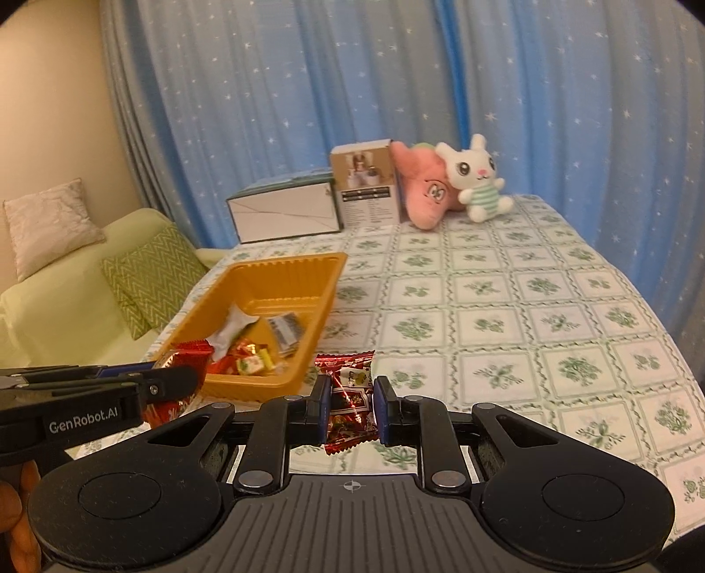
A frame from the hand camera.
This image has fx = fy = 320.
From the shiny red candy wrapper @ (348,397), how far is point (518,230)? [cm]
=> 60.3
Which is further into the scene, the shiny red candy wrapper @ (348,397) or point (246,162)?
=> point (246,162)
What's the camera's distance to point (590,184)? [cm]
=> 70.8
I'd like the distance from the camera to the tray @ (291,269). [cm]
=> 52.4
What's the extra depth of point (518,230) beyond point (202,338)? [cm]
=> 15.4
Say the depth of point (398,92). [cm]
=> 78.3
